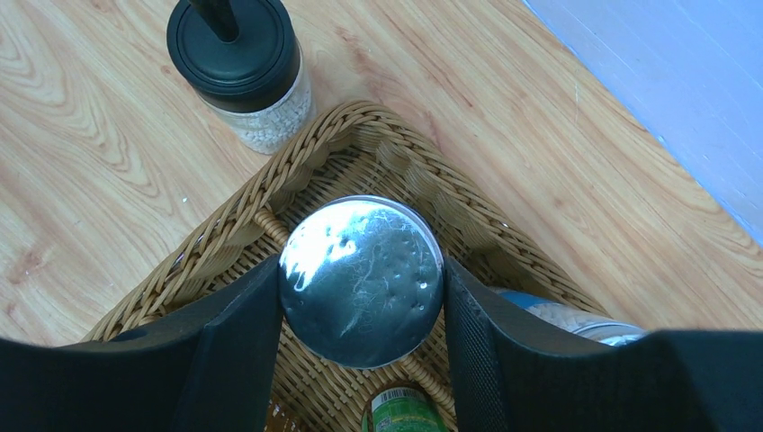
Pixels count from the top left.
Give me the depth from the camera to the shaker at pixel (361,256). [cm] 11.7cm.
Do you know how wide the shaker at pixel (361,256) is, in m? 0.051m.
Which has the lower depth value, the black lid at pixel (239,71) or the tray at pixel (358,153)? The black lid.
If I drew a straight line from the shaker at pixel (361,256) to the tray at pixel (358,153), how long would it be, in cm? 17.6cm.
